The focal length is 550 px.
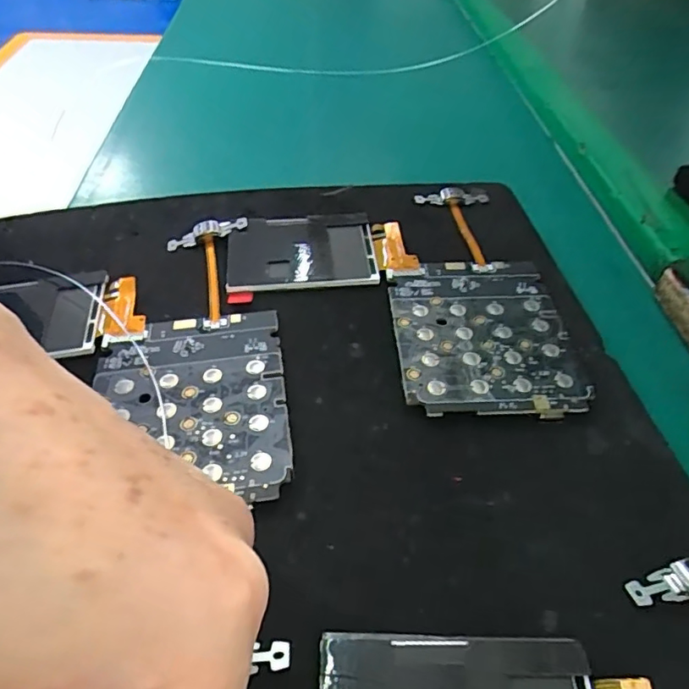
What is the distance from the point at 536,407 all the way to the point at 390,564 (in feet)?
0.226

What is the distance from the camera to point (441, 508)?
0.158 m

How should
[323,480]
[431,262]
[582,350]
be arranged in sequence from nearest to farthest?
[323,480] < [582,350] < [431,262]

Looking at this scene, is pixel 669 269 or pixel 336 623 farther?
pixel 669 269

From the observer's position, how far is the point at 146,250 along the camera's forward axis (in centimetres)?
24.2

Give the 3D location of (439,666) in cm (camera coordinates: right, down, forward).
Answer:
(2.2, 7.3, 12.6)

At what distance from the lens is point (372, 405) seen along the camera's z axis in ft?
0.594

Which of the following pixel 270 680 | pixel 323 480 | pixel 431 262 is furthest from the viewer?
pixel 431 262

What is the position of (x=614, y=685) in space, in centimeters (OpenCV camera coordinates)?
(6.0, 7.5, 12.2)

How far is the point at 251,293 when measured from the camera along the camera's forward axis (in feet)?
0.710

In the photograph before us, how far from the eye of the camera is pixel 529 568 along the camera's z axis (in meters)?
0.146

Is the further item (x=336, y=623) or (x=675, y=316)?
(x=675, y=316)

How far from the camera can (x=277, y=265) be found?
22.6 cm

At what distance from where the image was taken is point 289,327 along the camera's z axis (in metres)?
0.205

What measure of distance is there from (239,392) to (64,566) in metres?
0.101

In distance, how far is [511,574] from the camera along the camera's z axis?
0.145 metres

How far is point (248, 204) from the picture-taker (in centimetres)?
26.2

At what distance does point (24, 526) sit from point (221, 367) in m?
0.109

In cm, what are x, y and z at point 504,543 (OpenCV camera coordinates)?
(4.3, 5.4, 15.1)

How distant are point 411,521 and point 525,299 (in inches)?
4.01

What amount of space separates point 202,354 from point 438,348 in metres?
0.083

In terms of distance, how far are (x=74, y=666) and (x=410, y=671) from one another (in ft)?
0.248

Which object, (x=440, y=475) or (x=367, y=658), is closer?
(x=367, y=658)
